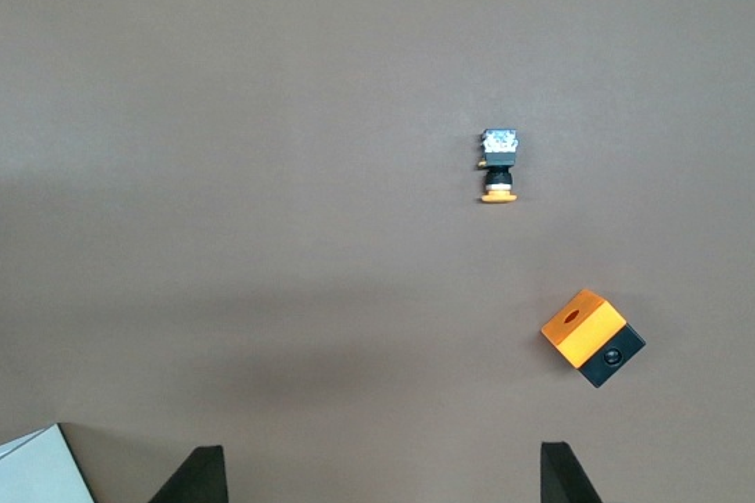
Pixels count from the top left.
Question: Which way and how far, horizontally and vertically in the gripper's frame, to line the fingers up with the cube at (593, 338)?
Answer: 7.7 in right / 2.7 in down

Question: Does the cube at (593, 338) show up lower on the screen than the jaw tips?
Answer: no

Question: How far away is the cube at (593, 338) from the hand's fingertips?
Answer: 17.1 in

